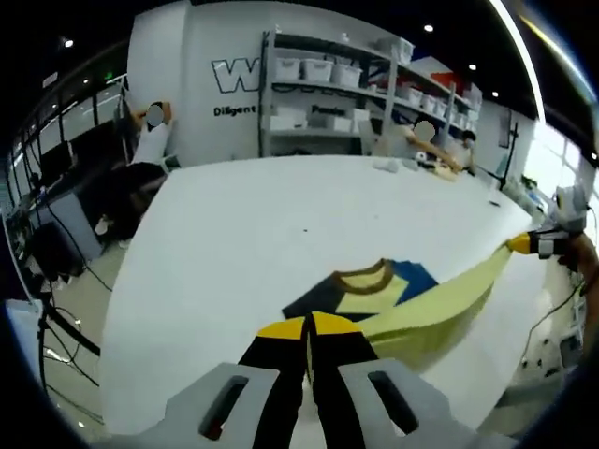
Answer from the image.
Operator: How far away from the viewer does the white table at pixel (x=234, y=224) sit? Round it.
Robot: About 19in
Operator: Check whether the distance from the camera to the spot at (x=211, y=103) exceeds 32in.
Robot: Yep
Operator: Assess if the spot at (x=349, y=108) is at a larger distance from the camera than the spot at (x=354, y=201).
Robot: Yep
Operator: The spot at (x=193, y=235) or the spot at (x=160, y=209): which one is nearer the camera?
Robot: The spot at (x=193, y=235)
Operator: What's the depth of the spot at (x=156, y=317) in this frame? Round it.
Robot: About 10in
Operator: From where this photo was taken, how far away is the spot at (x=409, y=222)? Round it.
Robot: About 22in
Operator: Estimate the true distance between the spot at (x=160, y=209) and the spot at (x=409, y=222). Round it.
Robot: About 31in
